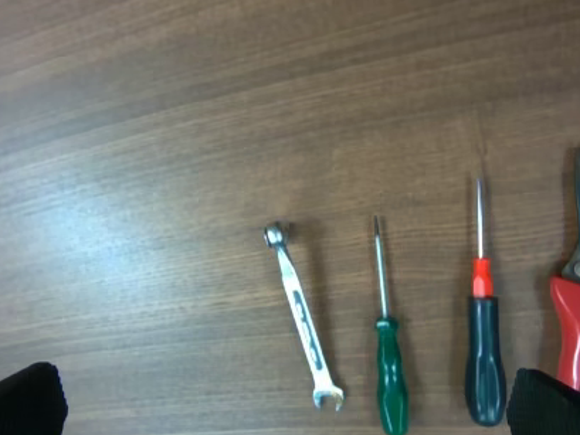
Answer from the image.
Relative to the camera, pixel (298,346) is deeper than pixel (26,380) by 0.229 m.
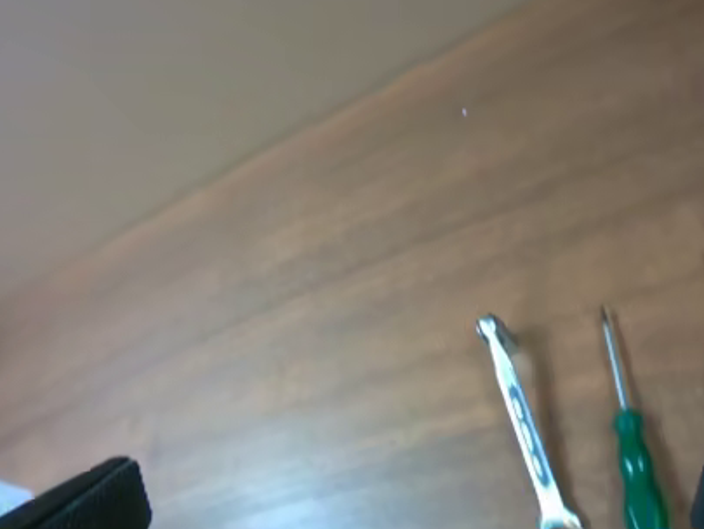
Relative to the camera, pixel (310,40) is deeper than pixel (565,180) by 0.179 m.
